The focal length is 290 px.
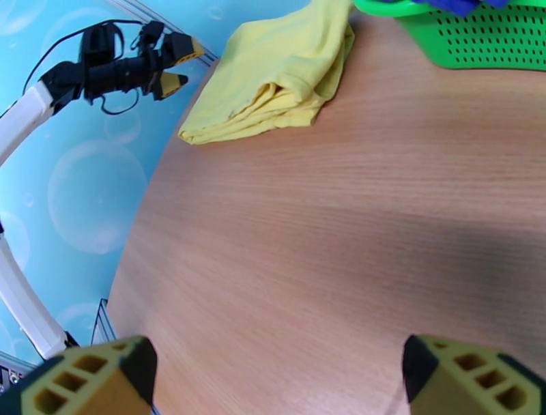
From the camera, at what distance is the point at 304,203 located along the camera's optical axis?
0.26 meters

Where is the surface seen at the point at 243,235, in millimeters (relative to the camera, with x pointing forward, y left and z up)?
(303, 39, -23)

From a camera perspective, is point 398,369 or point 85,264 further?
point 85,264

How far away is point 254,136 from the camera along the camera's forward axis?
1.205ft

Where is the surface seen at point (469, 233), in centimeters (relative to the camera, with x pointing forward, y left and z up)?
(15.4, -12.1, -1.2)

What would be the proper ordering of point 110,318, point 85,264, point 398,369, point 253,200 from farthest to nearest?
point 85,264 → point 110,318 → point 253,200 → point 398,369

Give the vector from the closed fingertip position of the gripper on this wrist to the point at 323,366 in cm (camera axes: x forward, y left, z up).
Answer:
(9.6, -2.8, -6.1)

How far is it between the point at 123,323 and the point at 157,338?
16.8 centimetres

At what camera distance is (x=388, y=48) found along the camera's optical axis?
26.6cm

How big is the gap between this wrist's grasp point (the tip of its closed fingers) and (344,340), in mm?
111

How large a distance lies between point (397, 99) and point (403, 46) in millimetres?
84

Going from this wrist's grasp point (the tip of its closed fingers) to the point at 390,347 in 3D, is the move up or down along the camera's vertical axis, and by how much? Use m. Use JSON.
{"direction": "down", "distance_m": 0.037}

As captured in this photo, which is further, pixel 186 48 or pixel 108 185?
pixel 108 185

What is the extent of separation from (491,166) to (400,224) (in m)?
0.08

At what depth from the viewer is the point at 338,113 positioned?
27.9cm

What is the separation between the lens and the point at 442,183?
17.9cm

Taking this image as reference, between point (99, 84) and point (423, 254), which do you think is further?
point (99, 84)

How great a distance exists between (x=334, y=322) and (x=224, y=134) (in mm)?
315

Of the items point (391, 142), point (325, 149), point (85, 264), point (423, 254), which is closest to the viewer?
point (423, 254)

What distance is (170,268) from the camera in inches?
15.21

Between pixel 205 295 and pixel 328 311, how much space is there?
16.0cm

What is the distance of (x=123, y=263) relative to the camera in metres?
0.56

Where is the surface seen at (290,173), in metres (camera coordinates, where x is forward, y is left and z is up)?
(0.292, -0.009, 0.042)

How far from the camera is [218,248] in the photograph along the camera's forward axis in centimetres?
32.5

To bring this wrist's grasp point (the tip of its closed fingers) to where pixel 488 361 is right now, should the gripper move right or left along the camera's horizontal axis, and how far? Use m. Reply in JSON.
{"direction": "right", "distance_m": 0.062}

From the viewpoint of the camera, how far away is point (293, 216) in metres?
0.27

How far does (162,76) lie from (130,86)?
102 millimetres
